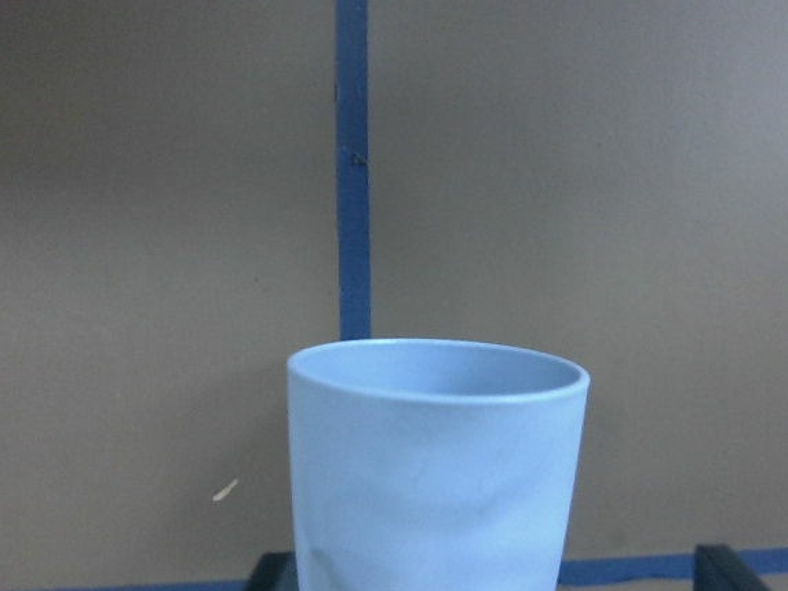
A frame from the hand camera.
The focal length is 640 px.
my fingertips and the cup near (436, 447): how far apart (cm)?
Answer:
~4.0 centimetres
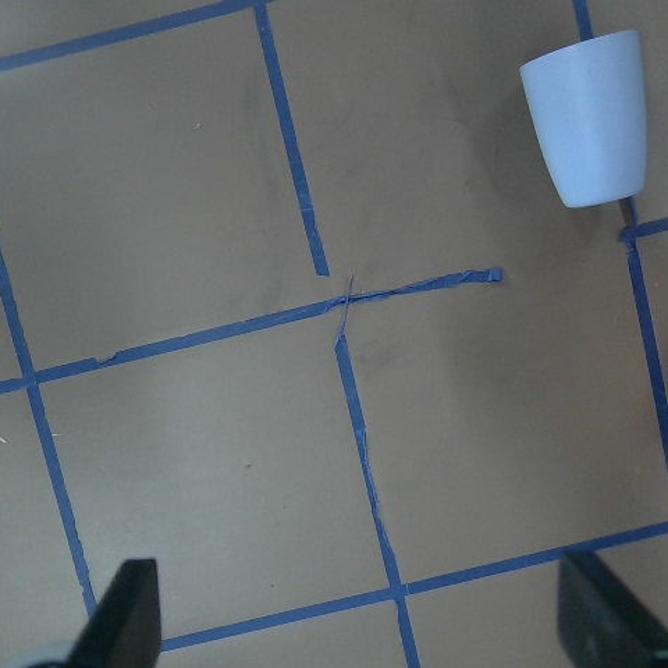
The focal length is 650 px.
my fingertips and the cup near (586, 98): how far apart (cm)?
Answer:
~38.1 centimetres
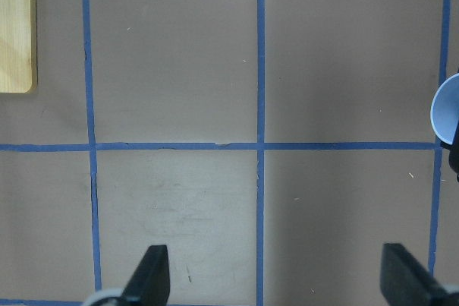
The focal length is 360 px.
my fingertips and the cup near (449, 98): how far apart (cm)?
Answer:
~31.6 centimetres
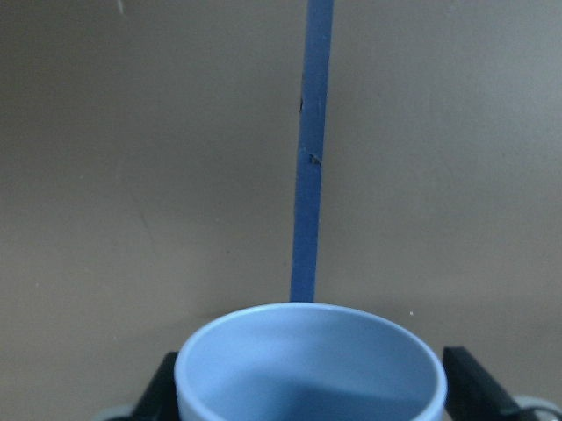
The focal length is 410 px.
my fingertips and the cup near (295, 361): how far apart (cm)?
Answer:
~1.4 centimetres
